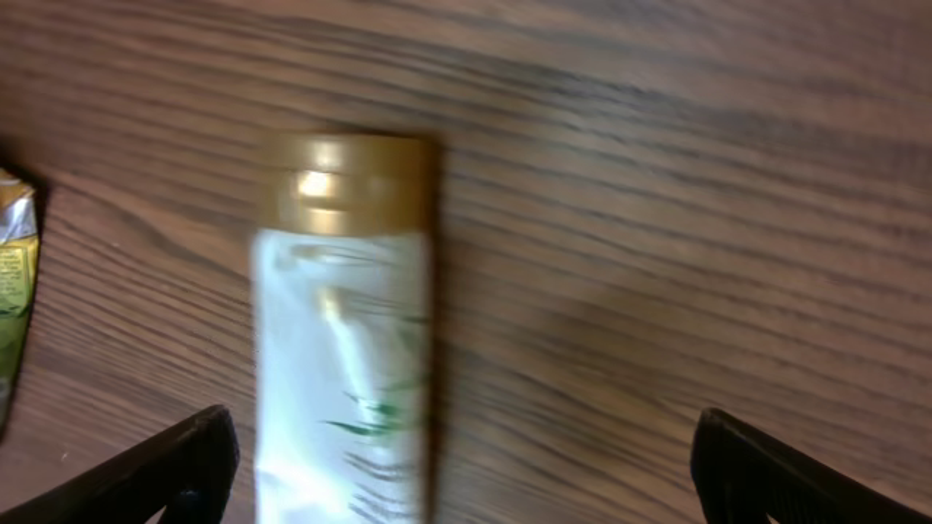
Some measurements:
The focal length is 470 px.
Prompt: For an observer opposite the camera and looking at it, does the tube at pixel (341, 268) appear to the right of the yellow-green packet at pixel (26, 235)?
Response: no

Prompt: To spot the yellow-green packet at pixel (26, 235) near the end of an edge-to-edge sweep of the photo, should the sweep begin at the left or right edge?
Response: right

